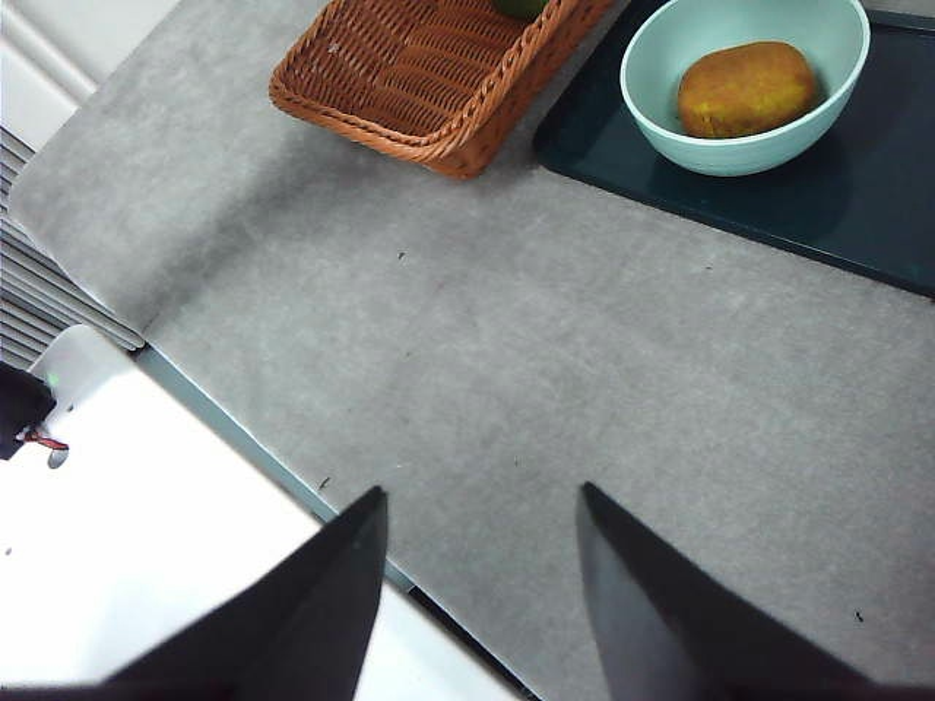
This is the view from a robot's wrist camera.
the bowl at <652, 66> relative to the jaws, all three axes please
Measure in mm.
Right: 98 millimeters; up: 86 millimeters; forward: 305 millimeters.
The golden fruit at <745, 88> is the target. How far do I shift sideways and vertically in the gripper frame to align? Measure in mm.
Right: 136 millimeters; up: 74 millimeters.
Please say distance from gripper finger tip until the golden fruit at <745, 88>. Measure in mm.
304 millimeters.
